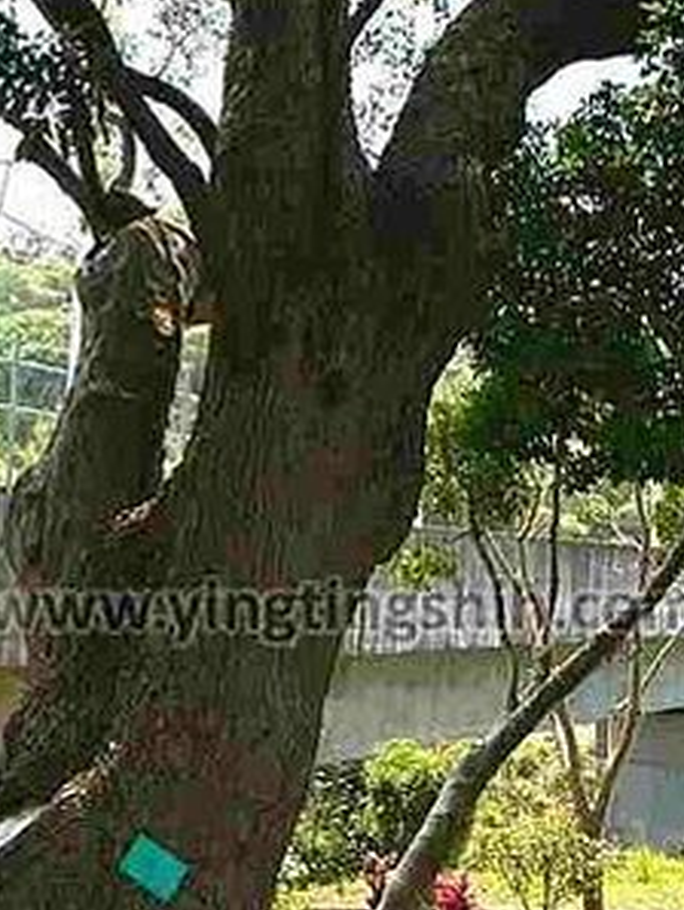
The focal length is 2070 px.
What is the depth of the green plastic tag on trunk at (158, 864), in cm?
607.0
